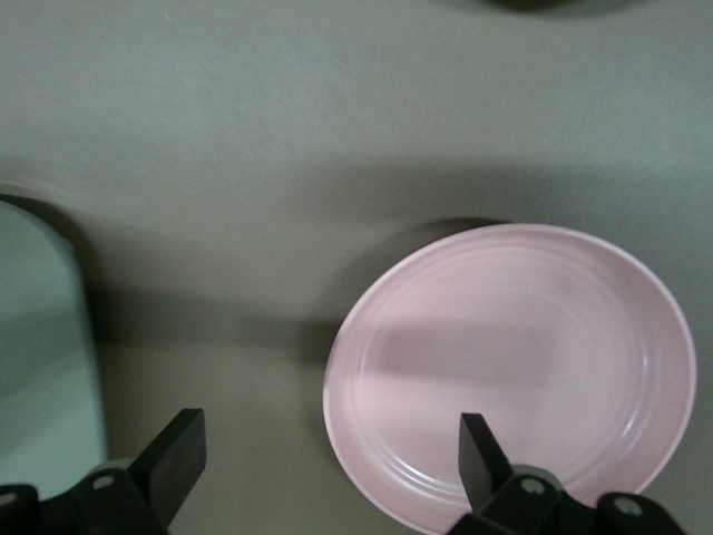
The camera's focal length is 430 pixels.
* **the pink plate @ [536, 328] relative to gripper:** right: 11 cm; up: 2 cm; forward: 8 cm
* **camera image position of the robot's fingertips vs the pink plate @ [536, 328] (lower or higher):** lower
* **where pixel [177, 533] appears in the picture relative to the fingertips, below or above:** below
